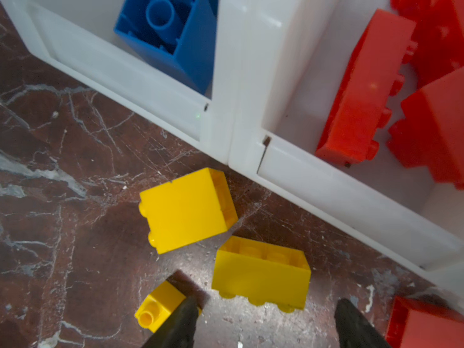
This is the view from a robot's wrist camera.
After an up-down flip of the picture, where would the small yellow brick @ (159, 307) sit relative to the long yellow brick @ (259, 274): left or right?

Left

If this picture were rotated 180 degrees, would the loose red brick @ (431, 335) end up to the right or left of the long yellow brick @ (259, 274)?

Left

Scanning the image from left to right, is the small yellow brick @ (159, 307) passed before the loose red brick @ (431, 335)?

Yes

